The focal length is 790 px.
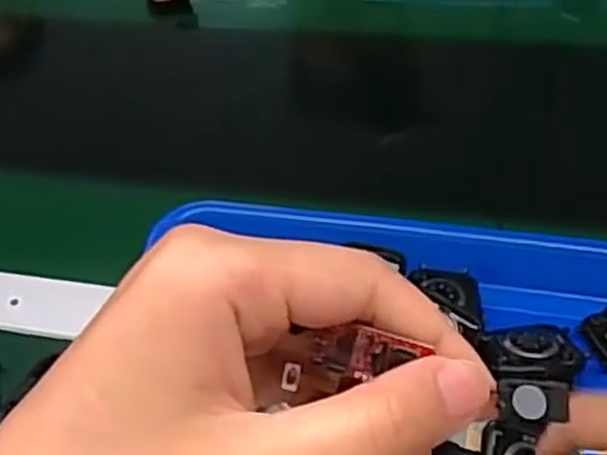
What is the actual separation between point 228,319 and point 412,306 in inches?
1.71

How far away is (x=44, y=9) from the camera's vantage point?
5.093 ft

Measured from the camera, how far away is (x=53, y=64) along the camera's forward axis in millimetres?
1626

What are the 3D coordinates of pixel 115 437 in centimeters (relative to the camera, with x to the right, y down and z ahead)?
(-3.6, 4.0, 15.3)

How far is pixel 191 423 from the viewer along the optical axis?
0.507 ft

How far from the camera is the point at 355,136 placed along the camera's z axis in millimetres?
1169

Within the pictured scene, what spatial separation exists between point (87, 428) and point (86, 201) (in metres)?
0.463

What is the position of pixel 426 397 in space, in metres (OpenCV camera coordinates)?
(0.025, 0.035, 0.167)

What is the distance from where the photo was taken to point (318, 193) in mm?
1191

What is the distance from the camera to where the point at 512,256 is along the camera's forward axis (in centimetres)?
43.4

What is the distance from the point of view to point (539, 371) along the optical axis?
14.85 inches

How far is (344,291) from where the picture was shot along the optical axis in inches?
6.78

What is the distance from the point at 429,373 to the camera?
6.75 inches

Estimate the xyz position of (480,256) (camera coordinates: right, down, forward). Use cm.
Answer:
(9.4, 1.5, 43.6)
